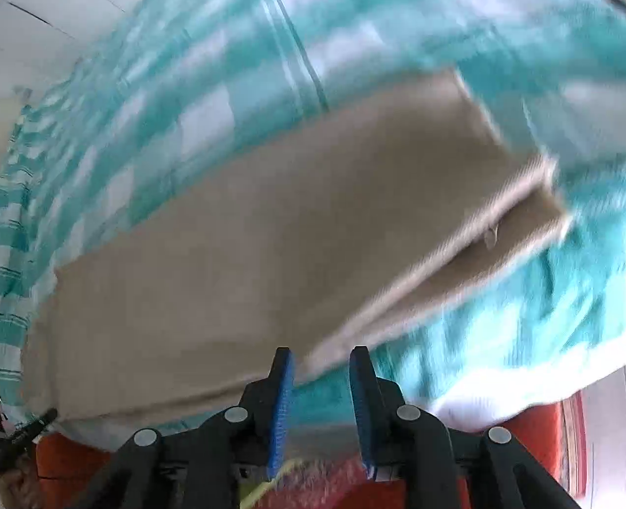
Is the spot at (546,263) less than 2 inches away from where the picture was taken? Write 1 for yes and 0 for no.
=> 0
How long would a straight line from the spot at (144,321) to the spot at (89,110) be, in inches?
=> The distance is about 29.0 inches.
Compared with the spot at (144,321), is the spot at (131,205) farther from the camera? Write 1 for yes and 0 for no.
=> 1
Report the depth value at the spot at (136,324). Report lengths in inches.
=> About 9.1 inches from the camera.
